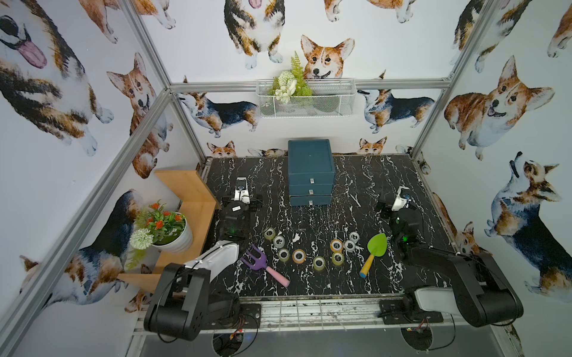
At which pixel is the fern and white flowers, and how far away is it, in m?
(287, 84), 0.806 m
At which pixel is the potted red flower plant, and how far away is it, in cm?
(170, 232), 76.7 cm
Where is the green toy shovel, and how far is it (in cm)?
(377, 246), 91.4 cm
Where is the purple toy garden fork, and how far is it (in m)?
(260, 263), 0.867 m
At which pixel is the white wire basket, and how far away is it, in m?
(329, 98), 0.862 m
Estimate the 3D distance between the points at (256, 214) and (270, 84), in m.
0.567
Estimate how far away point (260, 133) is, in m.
1.153
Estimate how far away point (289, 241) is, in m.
0.929
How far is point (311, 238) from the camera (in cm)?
93.7
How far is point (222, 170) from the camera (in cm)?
118.4
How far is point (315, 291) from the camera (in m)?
0.805
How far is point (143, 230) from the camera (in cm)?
70.3
